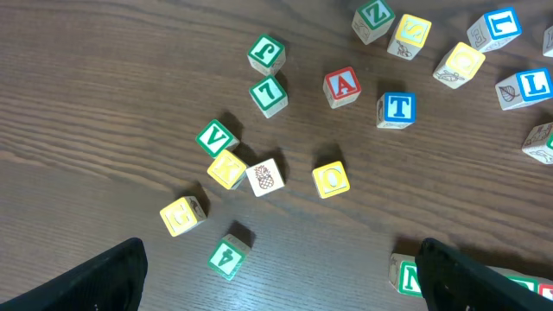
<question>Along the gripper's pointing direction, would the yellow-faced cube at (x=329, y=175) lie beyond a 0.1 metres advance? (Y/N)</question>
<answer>Y</answer>
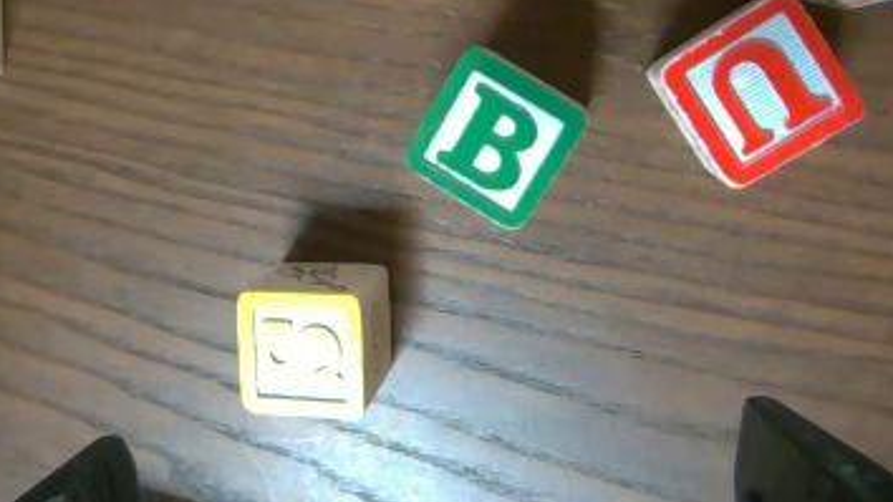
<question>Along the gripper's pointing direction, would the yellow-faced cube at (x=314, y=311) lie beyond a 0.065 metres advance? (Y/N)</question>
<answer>Y</answer>
